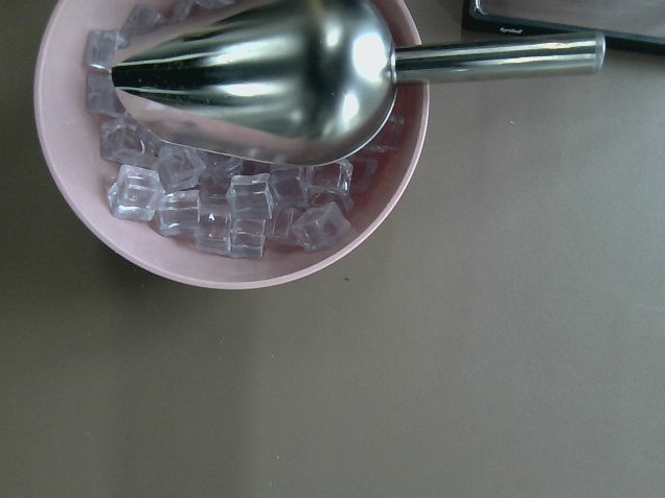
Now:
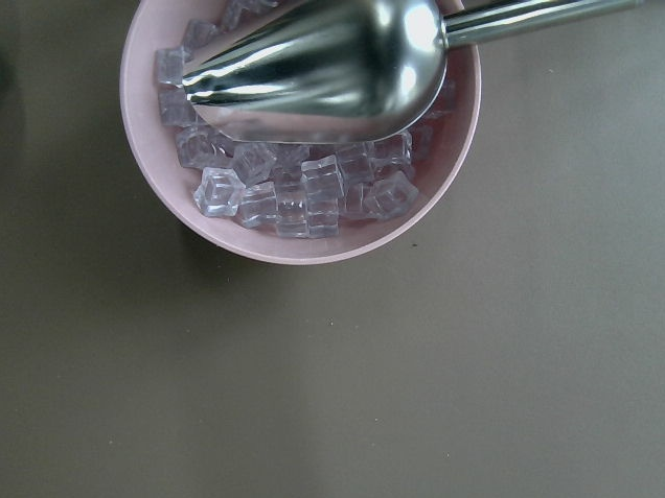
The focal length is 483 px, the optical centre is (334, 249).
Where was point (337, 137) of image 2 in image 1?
[272, 155]
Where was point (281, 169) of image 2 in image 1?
[210, 179]
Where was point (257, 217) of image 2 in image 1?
[177, 226]
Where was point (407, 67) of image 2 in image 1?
[350, 94]
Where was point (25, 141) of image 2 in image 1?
out of view
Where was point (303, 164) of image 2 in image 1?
[234, 177]
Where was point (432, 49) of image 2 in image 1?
[378, 80]
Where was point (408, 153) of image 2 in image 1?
[345, 185]
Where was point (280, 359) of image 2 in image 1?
[185, 380]
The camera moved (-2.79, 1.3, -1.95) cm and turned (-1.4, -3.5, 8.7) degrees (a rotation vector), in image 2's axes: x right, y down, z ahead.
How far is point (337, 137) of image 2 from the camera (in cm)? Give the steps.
Same point in image 1: (272, 155)
Lens distortion: small
Without the rotation = (272, 155) rotated by (1.4, 3.5, -8.7) degrees = (287, 152)
Shift in x = 287 − 337 = -50 px
Pixels from centre = 287 − 334 = -47 px
Depth = (focal length × move right − pixels from centre × move ahead) / shift = (483 × (-2.79) − (-47) × (-1.95)) / (-50) = (-1347.57 − 91.65) / (-50) = -1439.22 / (-50) = 28.8 cm
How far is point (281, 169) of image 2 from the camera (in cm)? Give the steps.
Same point in image 1: (210, 179)
Lens distortion: small
Without the rotation = (210, 179) rotated by (1.4, 3.5, -8.7) degrees = (231, 185)
Shift in x = 231 − 281 = -50 px
Pixels from centre = 231 − 334 = -103 px
Depth = (focal length × move right − pixels from centre × move ahead) / shift = (483 × (-2.79) − (-103) × (-1.95)) / (-50) = (-1347.57 − 200.85) / (-50) = -1548.42 / (-50) = 31.0 cm
